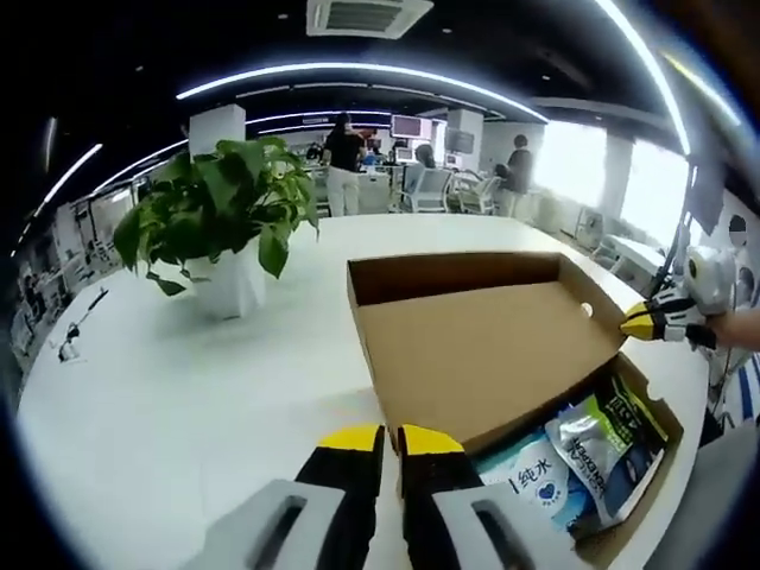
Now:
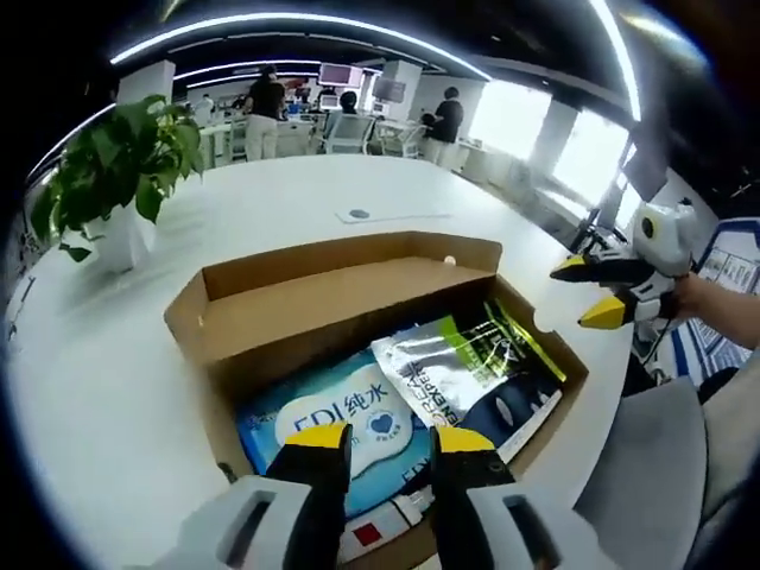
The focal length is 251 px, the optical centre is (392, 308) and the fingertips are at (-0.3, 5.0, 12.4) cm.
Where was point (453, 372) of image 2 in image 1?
[599, 443]
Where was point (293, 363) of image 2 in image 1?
[483, 448]
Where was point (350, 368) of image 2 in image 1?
[520, 447]
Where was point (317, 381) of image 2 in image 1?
[490, 459]
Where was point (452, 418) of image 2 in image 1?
[600, 480]
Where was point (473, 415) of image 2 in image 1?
[613, 476]
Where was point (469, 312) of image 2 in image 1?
[604, 390]
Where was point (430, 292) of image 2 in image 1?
[583, 377]
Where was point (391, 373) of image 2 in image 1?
[560, 449]
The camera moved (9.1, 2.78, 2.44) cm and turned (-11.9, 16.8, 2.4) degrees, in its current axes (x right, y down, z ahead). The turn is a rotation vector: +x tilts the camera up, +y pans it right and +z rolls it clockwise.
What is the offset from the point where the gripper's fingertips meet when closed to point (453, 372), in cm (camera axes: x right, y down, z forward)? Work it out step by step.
Same point in image 1: (599, 443)
Lens distortion: too large to triangulate
Depth by eye ≈ 18.5 cm
Right of the camera ≈ 4.7 cm
Down from the camera ≈ 4.9 cm
Offset = (right, down, depth) − fingertips = (4.7, 4.9, 18.5) − (-0.3, 5.0, 12.4) = (5.0, -0.1, 6.1) cm
If I closed now, would that point be between the fingertips? no
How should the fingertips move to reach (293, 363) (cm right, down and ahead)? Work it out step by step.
Same point in image 1: (483, 448)
Lens distortion: too large to triangulate
Depth by eye ≈ 16.7 cm
Right of the camera ≈ -7.0 cm
Down from the camera ≈ 3.9 cm
Offset = (right, down, depth) − fingertips = (-7.0, 3.9, 16.7) − (-0.3, 5.0, 12.4) = (-6.7, -1.1, 4.3) cm
If I closed now, would that point be between the fingertips? no
